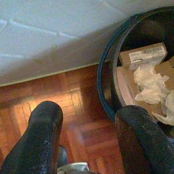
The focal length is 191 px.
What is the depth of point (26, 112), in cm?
61.9
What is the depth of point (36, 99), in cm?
62.4
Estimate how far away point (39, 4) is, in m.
0.26
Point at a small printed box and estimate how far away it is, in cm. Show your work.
Pixel: (142, 54)
Edge pixels: (121, 62), (166, 51)
Size in the image = √((166 − 121)² + (62 − 51)²) = 46 px
Real size ≈ 12.2 cm
Depth = focal length × real size / size in the image = 191 × 12.2 / 46 = 50.7 cm
